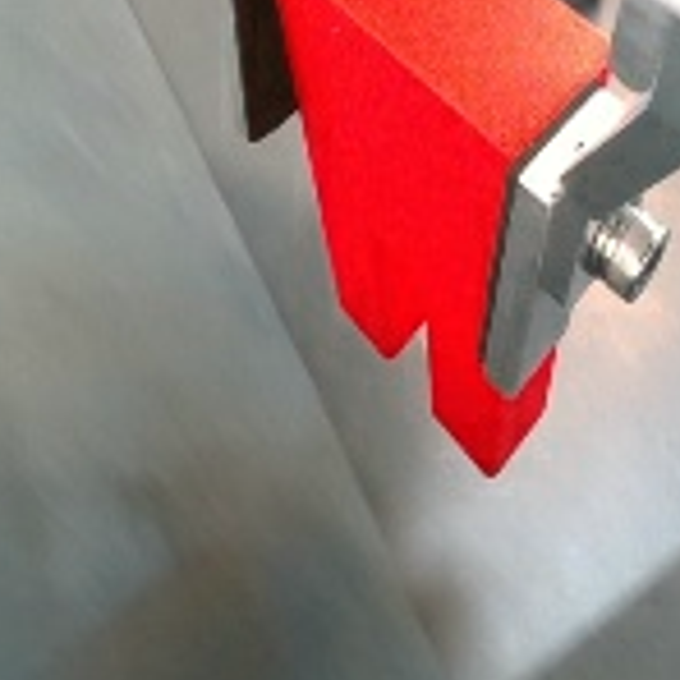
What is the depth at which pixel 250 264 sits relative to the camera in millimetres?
307

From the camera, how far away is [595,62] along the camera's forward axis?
111mm

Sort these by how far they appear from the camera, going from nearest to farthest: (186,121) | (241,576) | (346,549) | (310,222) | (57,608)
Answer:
(57,608) < (241,576) < (346,549) < (310,222) < (186,121)

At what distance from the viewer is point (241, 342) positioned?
26.5cm

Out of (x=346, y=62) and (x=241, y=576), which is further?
(x=241, y=576)

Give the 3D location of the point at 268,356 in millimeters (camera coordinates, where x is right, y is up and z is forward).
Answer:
(-27, -5, 271)

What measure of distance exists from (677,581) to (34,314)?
0.206 metres

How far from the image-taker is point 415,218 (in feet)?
0.471

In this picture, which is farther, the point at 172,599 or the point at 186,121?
the point at 186,121

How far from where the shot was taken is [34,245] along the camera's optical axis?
227 millimetres

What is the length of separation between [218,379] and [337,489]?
50 millimetres

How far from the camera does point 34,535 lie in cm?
16.5

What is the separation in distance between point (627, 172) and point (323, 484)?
0.161m

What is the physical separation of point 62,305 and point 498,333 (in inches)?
5.58

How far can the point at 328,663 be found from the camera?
19.7 centimetres

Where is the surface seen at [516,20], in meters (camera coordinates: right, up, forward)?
(0.029, 0.040, 0.118)

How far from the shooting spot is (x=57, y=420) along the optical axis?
190 mm

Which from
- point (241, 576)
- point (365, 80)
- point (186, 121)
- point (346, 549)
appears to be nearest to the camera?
point (365, 80)

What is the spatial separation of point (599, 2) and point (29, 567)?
35.8 centimetres

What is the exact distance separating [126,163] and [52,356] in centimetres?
10.7

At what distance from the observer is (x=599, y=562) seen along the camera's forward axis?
9.66 inches

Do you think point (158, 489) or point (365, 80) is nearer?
point (365, 80)

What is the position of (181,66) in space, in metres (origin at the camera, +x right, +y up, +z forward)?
(-0.087, 0.113, 0.396)
